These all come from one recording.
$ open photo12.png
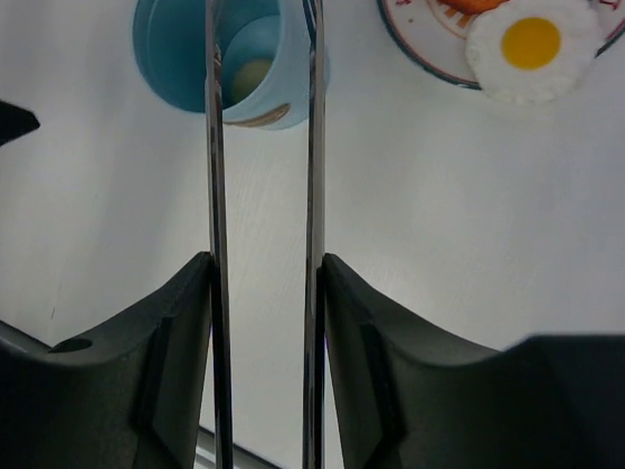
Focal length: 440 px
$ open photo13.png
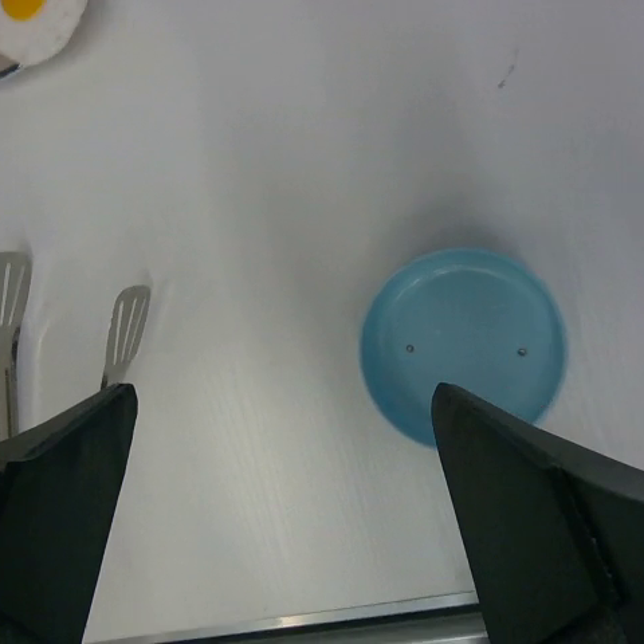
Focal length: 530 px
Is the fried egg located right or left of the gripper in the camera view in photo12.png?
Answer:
right
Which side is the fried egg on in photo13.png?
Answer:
left
